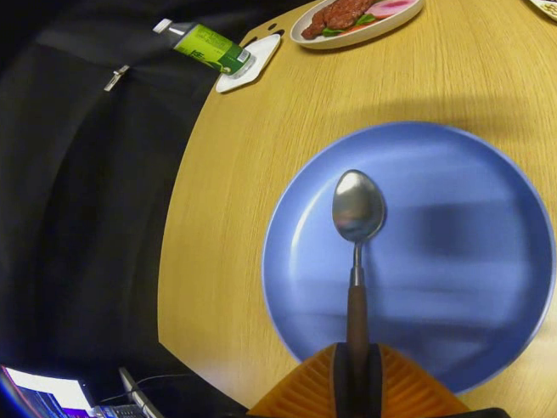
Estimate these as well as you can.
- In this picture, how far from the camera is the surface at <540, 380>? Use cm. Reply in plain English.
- The surface at <540, 380> appears at a camera distance of 7.8 centimeters.
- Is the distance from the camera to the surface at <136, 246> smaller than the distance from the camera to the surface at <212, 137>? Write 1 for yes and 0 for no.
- 0
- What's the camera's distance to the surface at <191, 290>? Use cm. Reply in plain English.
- Measured from the camera, the surface at <191, 290> is 35.8 centimeters away.
